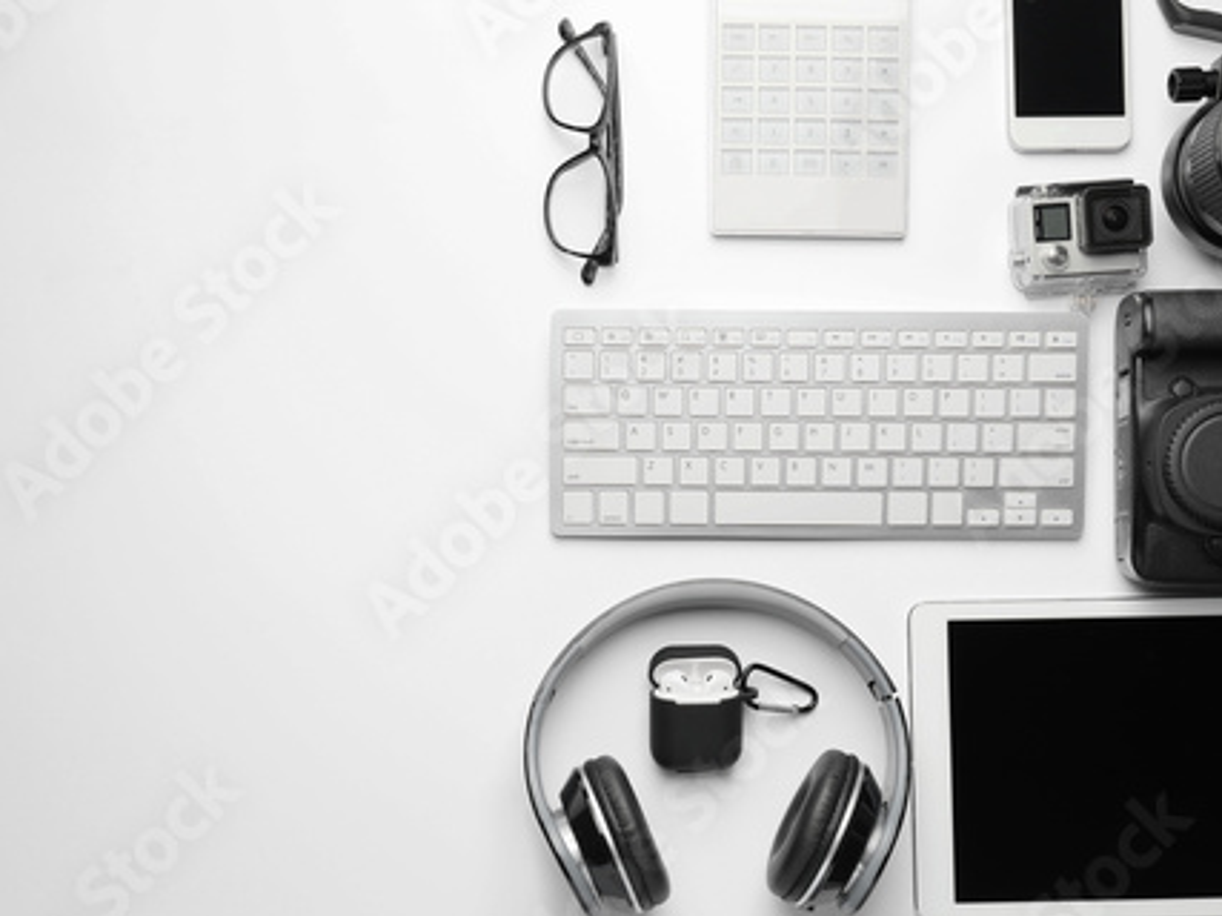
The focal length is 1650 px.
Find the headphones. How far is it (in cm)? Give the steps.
Location: (814, 820)
Opposite edges: (525, 774), (908, 780)
Apparent size = √((908 - 525)² + (780 - 774)²) = 383 px
True size ≈ 19.1 cm
Depth = focal length × true size / apparent size = 1650 × 19.1 / 383 = 82.3 cm
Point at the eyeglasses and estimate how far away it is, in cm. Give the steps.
Location: (602, 156)
Opposite edges: (585, 32), (588, 281)
Apparent size = √((588 - 585)² + (281 - 32)²) = 249 px
True size ≈ 13.5 cm
Depth = focal length × true size / apparent size = 1650 × 13.5 / 249 = 89.5 cm
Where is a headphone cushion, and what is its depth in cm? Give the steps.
Location: (825, 828)
Opposite edges: (788, 900), (859, 759)
Apparent size = √((859 - 788)² + (900 - 759)²) = 158 px
True size ≈ 7.8 cm
Depth = focal length × true size / apparent size = 1650 × 7.8 / 158 = 81.5 cm
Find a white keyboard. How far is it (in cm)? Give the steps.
Location: (817, 425)
Opposite edges: (553, 425), (1080, 425)
Apparent size = 1080 - 553 = 527 px
True size ≈ 28.3 cm
Depth = focal length × true size / apparent size = 1650 × 28.3 / 527 = 88.6 cm
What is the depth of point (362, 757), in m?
0.884
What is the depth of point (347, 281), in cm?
89.3
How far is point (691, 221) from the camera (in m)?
0.898
